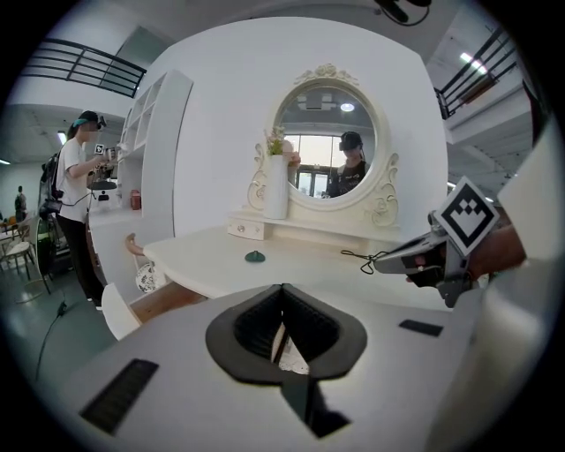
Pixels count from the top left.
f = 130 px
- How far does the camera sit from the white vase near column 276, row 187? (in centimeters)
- 48.1 centimeters or so.
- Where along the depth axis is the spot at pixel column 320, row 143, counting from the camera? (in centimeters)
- The camera is 52.5 centimeters from the spot at pixel column 320, row 143.
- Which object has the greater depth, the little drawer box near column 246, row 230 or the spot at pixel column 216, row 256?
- The farther one is the little drawer box near column 246, row 230.
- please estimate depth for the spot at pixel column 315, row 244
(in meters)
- About 0.523 meters from the camera.
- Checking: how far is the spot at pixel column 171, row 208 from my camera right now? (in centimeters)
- 86.3 centimeters.
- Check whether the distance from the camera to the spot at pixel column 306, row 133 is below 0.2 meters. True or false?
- False.
